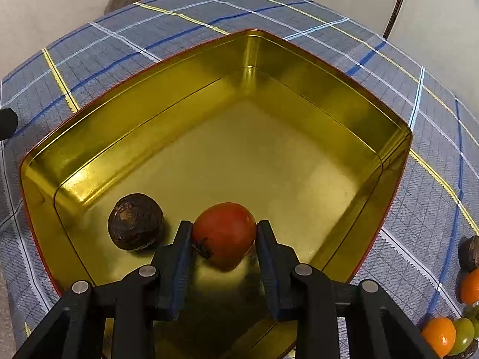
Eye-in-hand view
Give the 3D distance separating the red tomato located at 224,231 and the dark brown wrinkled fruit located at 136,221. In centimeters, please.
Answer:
approximately 5.0 centimeters
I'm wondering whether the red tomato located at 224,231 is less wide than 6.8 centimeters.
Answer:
yes
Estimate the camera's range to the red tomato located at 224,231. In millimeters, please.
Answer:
approximately 103 millimeters
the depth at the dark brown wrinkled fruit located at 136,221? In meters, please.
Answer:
approximately 0.116 meters
